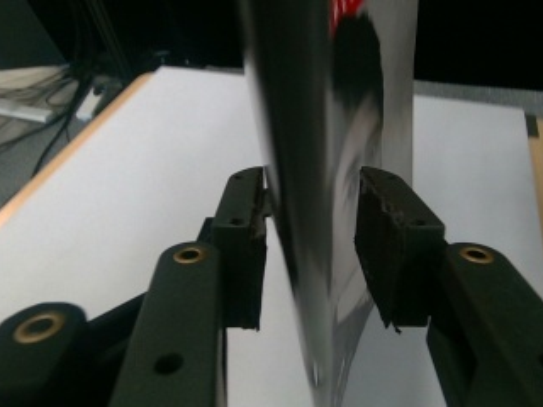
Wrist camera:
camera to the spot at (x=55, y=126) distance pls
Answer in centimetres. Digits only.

165.7

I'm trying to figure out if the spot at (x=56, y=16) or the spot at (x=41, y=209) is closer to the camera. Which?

spot at (x=41, y=209)

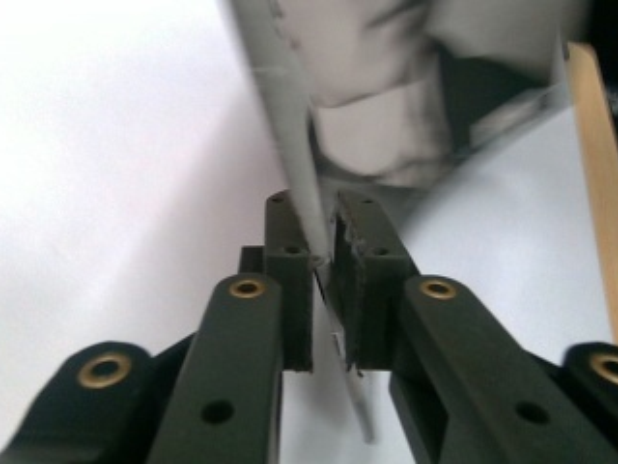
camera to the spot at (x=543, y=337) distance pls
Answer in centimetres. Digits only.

19.7

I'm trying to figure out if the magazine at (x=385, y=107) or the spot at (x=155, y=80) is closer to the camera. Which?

magazine at (x=385, y=107)

